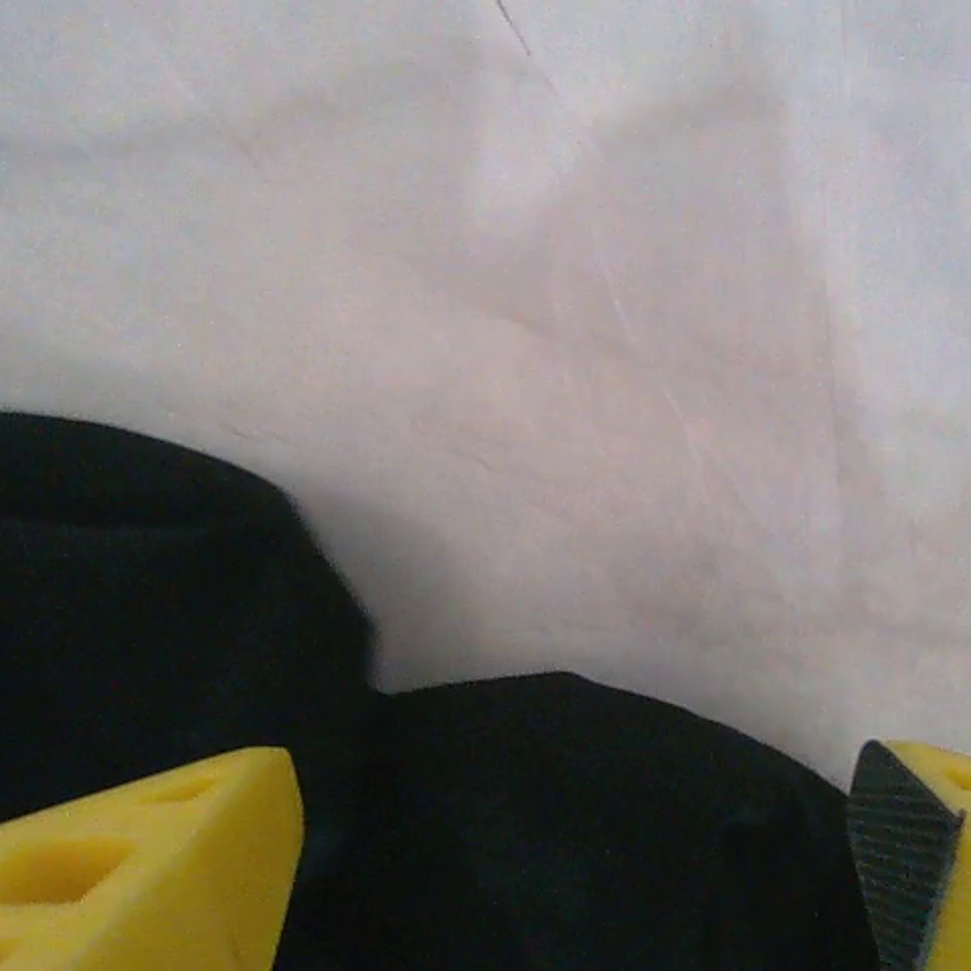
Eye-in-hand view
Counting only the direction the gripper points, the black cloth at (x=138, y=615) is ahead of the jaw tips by 4.6 cm.
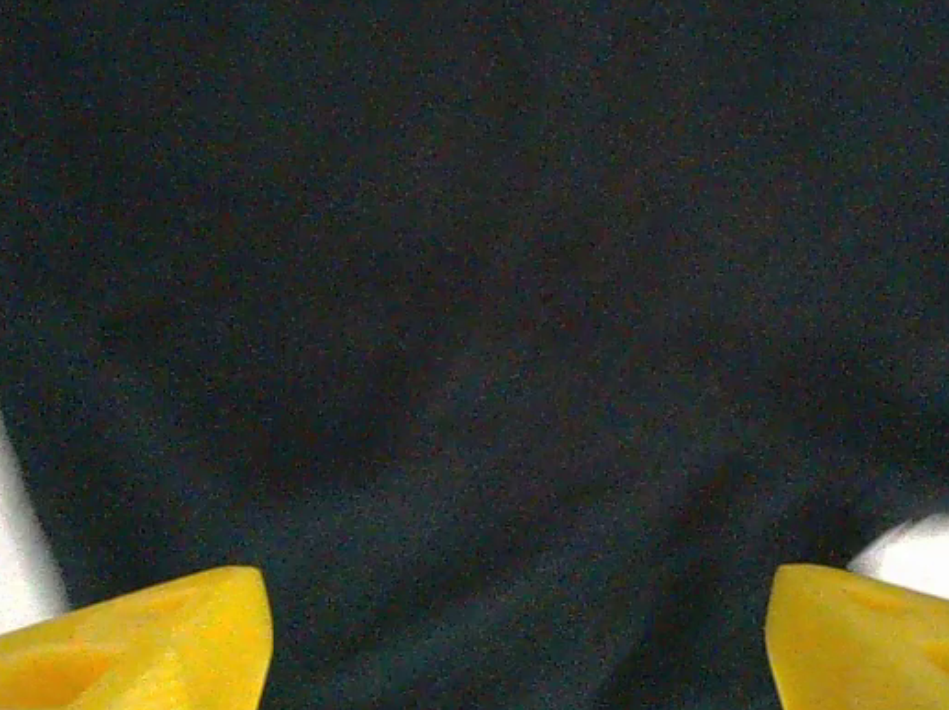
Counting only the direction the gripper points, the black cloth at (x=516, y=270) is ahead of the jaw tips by 9.4 cm.
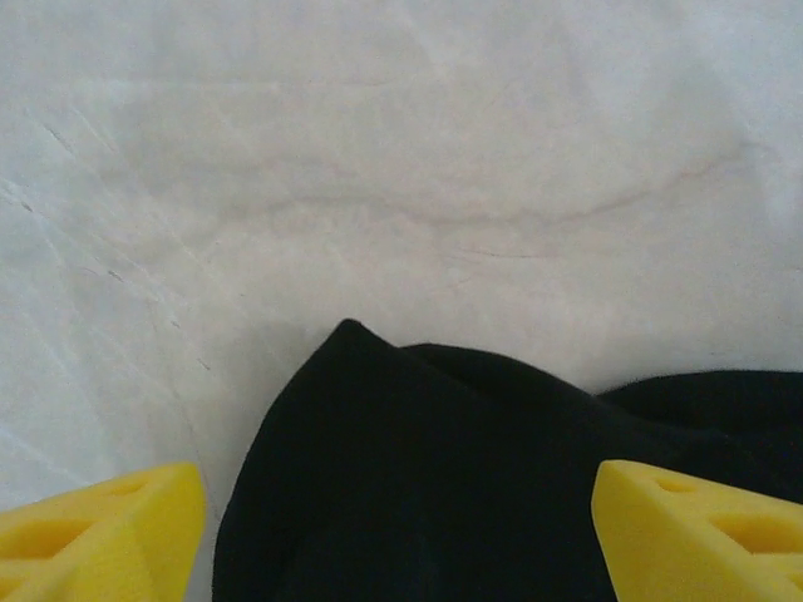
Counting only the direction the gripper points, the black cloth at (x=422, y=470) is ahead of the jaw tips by 4.1 cm.
